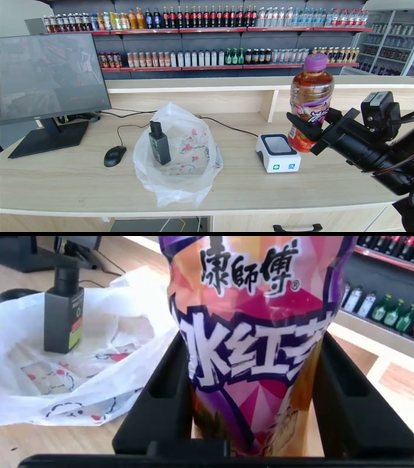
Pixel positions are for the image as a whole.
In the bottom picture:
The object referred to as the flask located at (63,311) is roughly 5.6 in long.
